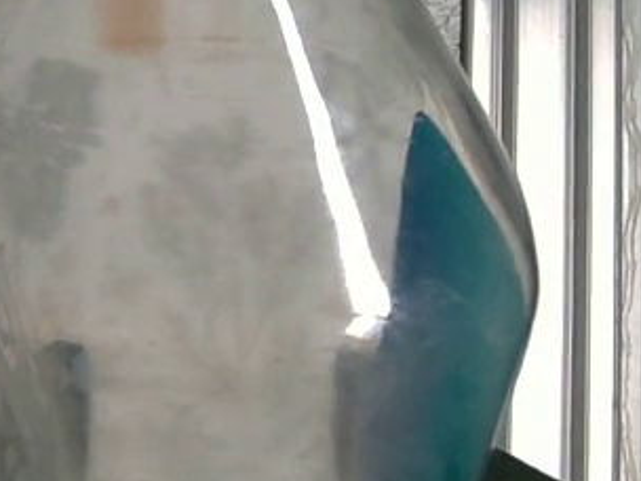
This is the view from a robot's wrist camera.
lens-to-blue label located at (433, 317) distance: 6 cm.
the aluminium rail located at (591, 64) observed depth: 35 cm.
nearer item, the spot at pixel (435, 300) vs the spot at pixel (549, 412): The spot at pixel (435, 300).
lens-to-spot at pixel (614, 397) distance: 34 cm.
